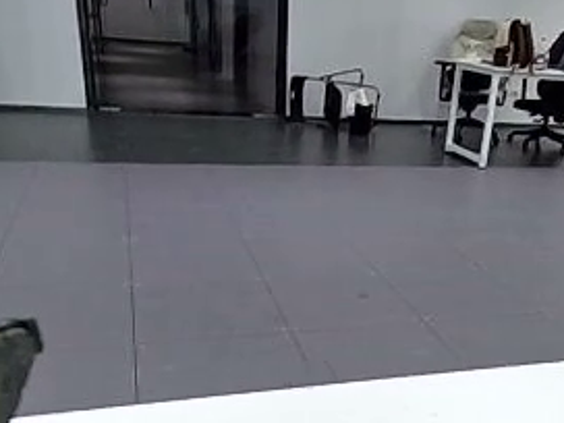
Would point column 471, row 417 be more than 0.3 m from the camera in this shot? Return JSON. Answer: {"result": true}
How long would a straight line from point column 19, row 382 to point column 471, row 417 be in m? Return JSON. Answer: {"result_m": 0.377}
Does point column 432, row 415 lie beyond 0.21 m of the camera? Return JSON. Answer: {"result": true}
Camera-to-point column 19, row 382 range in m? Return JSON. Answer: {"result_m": 0.096}
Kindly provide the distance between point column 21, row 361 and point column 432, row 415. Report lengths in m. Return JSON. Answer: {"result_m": 0.367}
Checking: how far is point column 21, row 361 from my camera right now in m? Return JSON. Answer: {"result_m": 0.097}
